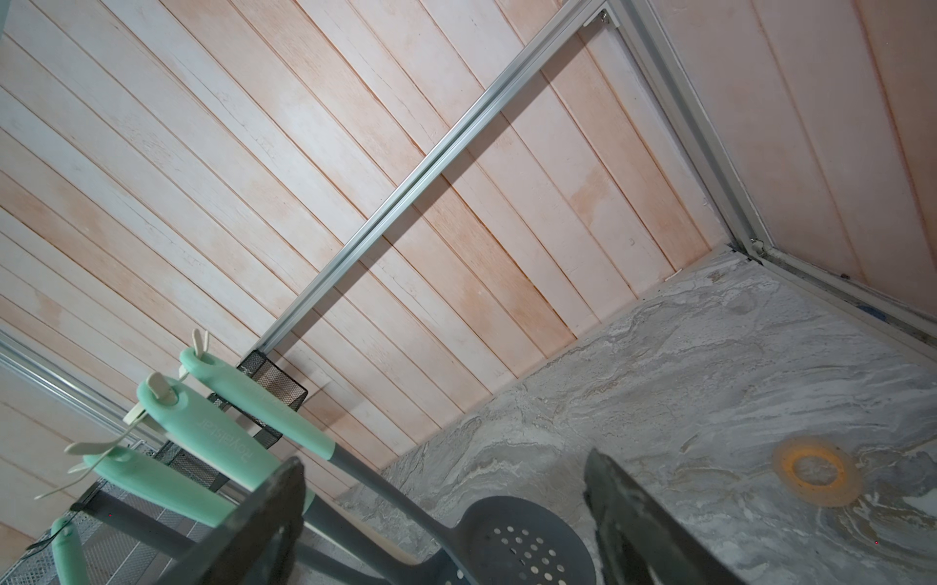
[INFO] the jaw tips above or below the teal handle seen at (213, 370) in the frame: Below.
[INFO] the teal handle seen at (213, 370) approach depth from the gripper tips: 9.1 cm.
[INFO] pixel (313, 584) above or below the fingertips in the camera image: Below.
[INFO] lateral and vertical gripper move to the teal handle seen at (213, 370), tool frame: Left 14.3 cm; down 4.1 cm.
